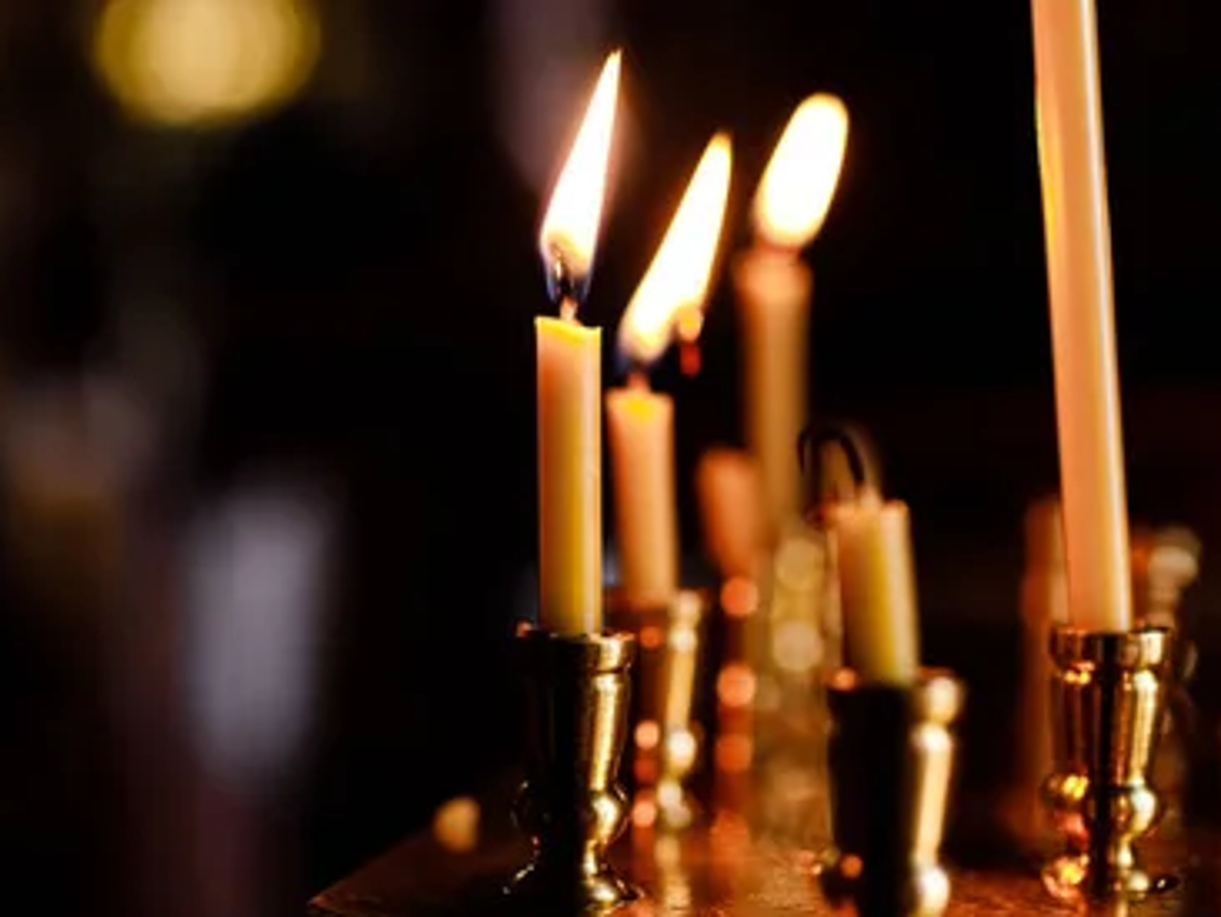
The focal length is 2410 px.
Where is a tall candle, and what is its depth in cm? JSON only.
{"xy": [575, 385], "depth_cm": 29.8}
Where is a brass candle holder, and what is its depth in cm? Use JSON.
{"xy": [889, 825], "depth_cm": 27.3}
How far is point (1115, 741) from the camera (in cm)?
30.6
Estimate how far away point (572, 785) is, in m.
0.31
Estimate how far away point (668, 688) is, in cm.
36.5
